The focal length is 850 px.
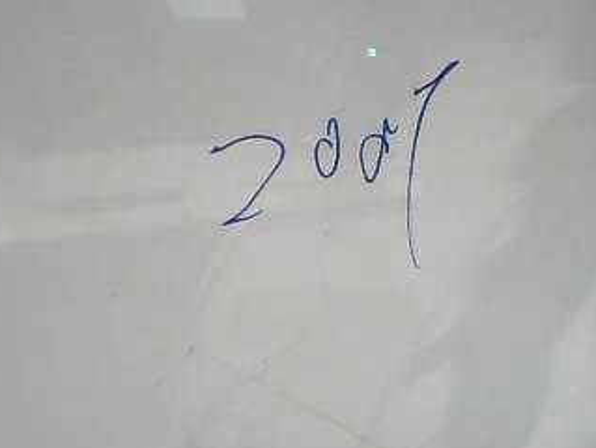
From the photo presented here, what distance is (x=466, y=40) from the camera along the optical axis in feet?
0.99

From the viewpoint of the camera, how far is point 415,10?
286mm

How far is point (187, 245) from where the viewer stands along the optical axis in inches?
10.97

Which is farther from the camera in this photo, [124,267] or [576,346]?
[576,346]

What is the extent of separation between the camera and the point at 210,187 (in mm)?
274

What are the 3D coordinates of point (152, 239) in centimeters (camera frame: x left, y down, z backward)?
(4.7, 0.5, -27.1)

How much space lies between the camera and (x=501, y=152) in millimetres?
337

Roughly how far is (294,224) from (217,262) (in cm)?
3.1

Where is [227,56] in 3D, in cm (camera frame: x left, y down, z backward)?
(2.1, -5.0, -25.8)

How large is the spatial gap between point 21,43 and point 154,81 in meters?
0.04

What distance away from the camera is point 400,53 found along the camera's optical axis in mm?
290

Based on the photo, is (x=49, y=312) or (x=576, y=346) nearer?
(x=49, y=312)

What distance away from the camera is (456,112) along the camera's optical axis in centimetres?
31.5

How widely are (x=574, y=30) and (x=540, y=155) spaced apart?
0.05m

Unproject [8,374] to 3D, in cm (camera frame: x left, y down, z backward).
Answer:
(9.1, 4.7, -26.3)

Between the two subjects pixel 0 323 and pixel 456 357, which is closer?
pixel 0 323

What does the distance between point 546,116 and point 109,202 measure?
18.0 cm

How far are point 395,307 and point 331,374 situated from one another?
0.04 m

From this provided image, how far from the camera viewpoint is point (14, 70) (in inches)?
8.93

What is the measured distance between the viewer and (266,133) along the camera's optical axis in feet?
0.91

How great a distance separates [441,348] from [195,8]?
0.639 feet
